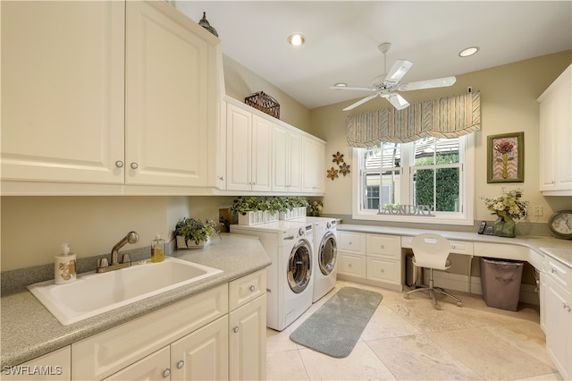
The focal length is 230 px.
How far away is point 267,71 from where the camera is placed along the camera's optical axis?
3.04 metres

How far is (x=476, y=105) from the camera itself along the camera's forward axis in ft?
9.90

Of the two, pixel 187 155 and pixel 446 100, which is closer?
pixel 187 155

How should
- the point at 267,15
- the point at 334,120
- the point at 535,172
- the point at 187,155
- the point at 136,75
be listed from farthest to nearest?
the point at 334,120, the point at 535,172, the point at 267,15, the point at 187,155, the point at 136,75

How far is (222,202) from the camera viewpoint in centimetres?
269

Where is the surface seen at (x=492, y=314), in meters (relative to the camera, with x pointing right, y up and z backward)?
(2.27, -1.37, -2.59)

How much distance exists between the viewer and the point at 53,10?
3.07 feet

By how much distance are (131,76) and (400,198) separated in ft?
12.0

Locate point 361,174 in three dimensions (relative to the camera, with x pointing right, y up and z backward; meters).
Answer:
(1.29, 0.27, -4.00)

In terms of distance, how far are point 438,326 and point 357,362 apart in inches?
42.1

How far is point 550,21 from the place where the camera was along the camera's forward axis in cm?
216

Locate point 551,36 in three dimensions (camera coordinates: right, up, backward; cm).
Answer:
(268, 156, -237)

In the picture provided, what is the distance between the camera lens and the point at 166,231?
1.73 meters

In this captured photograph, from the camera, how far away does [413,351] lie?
2018 mm

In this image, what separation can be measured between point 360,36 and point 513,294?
10.6 feet

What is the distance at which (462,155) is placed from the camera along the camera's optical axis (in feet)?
10.6

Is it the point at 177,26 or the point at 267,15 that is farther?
the point at 267,15

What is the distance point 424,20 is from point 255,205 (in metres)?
2.43

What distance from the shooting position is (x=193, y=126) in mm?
1419

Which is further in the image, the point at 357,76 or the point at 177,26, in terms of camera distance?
the point at 357,76

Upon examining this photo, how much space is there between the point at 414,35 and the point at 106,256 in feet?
10.4

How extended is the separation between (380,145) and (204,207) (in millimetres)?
2919

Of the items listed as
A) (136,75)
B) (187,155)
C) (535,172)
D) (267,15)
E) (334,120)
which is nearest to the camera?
(136,75)
